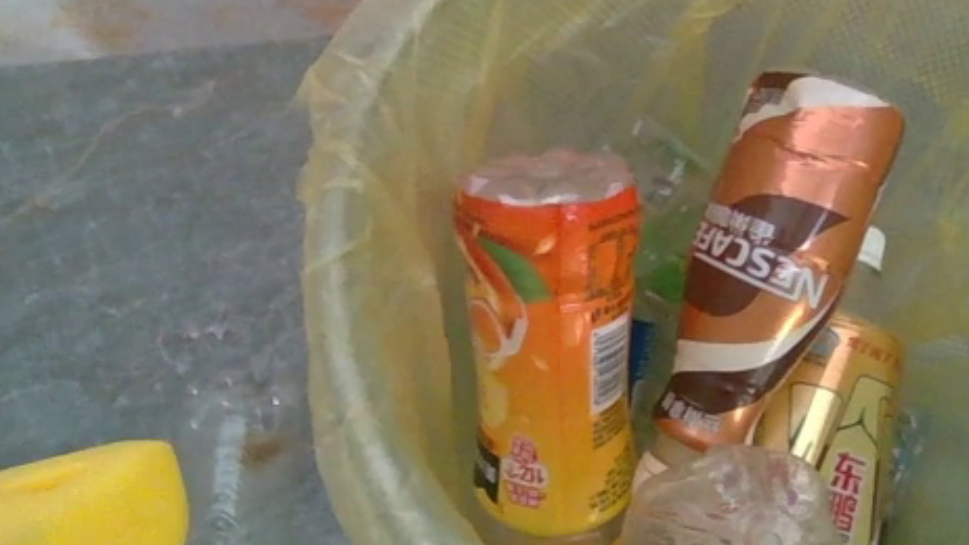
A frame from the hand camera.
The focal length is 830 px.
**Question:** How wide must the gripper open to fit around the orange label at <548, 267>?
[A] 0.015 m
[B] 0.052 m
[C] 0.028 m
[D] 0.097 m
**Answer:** B

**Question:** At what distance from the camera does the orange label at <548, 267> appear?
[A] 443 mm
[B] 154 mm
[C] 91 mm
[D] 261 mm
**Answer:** D

